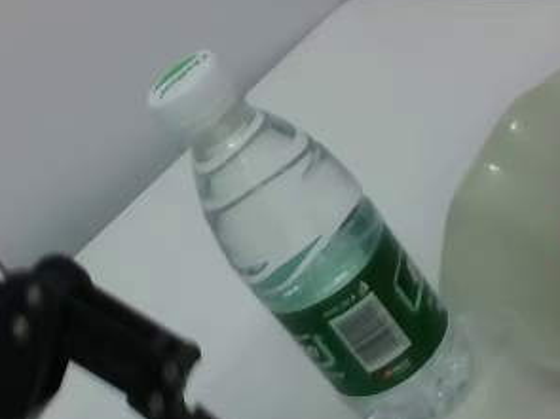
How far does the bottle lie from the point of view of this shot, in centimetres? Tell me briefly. The bottle lies at roughly 44.0 centimeters from the camera.
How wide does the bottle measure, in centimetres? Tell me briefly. The physical width of the bottle comes out to 5.8 centimeters.
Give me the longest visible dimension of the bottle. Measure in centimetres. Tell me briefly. Taking its longest dimension, the bottle measures about 17.9 centimeters.
